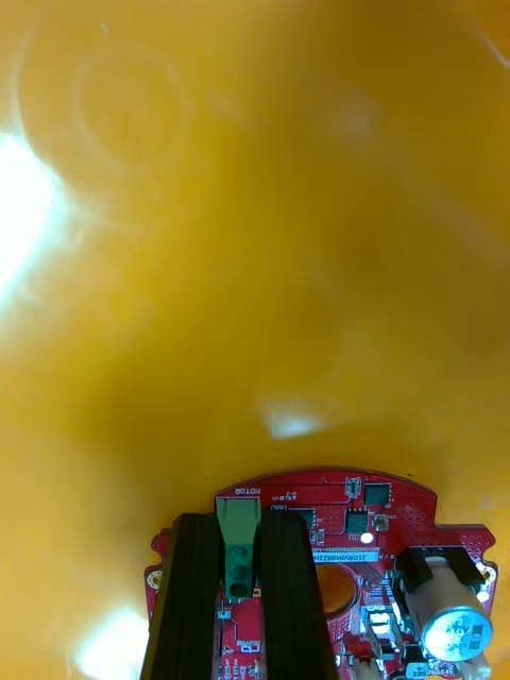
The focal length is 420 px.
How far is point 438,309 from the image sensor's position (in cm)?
9.4

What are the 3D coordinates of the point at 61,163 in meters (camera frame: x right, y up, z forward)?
(-0.032, 0.029, 0.073)

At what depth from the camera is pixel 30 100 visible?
69mm

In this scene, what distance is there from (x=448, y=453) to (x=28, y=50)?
12.7 cm

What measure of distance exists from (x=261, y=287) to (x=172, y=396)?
0.032 m

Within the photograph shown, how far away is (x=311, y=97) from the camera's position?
73mm

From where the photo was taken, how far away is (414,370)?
0.326 feet

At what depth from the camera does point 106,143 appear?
0.237ft

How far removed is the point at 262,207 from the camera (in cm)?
8.0

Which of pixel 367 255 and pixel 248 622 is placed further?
pixel 248 622

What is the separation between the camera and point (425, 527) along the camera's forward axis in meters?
0.113

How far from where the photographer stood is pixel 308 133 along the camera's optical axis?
76 millimetres

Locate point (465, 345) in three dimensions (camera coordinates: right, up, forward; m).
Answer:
(0.052, -0.004, 0.098)

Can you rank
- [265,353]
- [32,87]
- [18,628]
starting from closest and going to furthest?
[32,87], [265,353], [18,628]

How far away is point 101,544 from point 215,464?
3.8 centimetres

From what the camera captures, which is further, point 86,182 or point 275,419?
point 275,419

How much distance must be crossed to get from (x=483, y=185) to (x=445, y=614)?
0.097 meters

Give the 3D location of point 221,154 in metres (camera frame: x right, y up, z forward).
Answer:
(-0.004, 0.032, 0.075)

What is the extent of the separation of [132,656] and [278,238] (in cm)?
13.5

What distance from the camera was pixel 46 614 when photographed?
11.6 centimetres

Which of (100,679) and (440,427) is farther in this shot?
(100,679)

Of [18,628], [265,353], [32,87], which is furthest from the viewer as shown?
[18,628]
